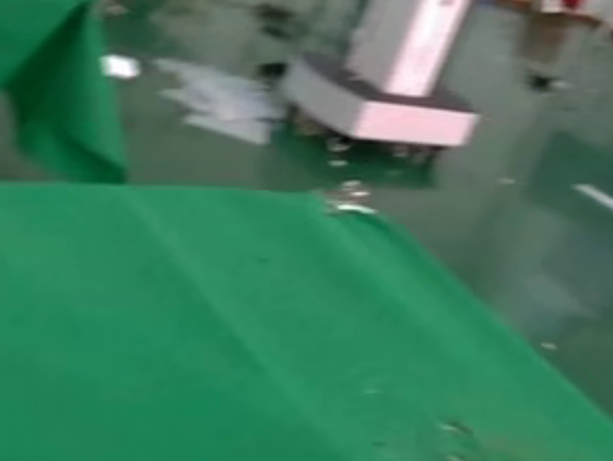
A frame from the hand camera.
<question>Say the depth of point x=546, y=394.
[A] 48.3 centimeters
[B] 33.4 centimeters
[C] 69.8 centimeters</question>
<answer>C</answer>
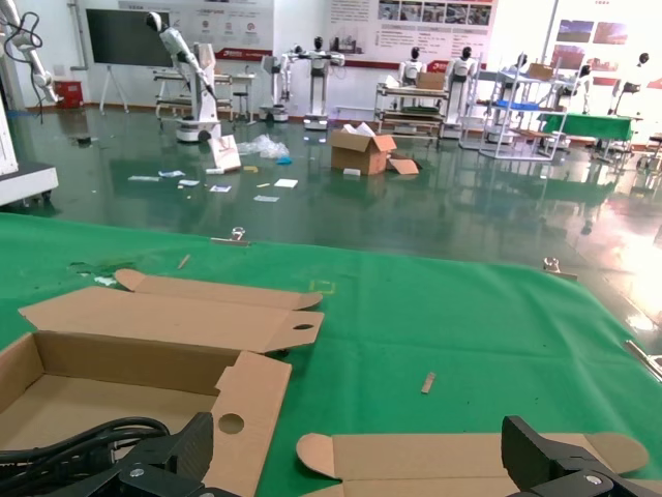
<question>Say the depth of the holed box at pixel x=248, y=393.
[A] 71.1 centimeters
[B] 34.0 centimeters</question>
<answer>B</answer>
